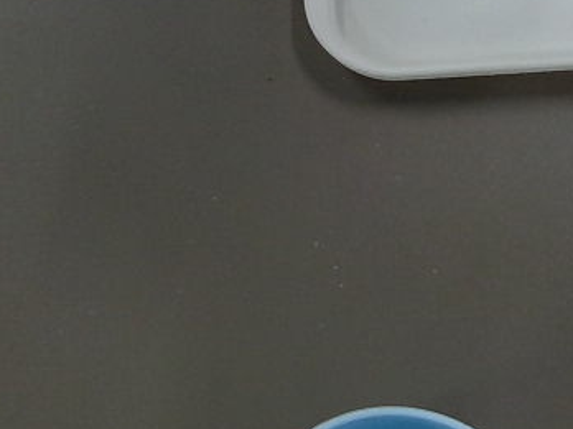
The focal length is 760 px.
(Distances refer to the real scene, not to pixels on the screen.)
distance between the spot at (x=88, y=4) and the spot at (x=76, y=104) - 43 millimetres
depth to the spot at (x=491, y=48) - 275 millimetres
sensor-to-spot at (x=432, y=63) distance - 276 millimetres
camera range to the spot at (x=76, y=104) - 305 millimetres
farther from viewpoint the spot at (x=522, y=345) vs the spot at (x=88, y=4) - the spot at (x=88, y=4)
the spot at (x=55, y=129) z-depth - 304 millimetres
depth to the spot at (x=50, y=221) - 298 millimetres
